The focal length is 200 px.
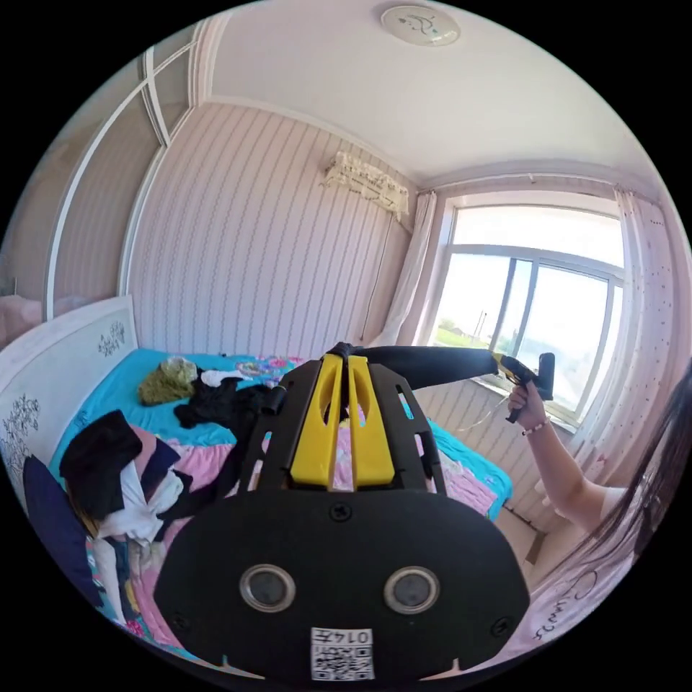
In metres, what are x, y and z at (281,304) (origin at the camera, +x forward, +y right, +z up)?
(2.067, -0.740, 0.493)

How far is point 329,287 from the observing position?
2.308 meters

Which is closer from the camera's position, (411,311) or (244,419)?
(244,419)

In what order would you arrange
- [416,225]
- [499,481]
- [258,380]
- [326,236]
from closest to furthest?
1. [499,481]
2. [258,380]
3. [326,236]
4. [416,225]

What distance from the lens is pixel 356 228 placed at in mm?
2198

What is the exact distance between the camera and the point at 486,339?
1.883 meters

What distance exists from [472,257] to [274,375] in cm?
259.1

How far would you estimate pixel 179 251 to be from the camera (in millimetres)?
1312

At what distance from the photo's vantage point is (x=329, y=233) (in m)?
2.055

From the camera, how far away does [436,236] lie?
2.307 meters

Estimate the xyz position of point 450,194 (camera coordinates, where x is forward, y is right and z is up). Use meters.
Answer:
(2.038, 1.338, 2.086)

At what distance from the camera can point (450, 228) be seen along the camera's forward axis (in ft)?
7.529

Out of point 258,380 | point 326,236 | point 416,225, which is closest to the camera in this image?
point 258,380

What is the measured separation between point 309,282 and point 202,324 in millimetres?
1216

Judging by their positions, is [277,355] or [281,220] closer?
[281,220]

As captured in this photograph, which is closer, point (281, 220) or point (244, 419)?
point (244, 419)

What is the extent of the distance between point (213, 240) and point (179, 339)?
1.009 meters

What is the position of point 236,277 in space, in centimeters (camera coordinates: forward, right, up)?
(171.4, -110.5, 71.3)

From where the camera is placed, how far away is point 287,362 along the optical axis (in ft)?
7.019

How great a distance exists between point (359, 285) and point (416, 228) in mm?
1192

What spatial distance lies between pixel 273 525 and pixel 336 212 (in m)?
2.551

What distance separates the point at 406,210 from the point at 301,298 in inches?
74.51

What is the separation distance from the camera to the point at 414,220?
2501mm
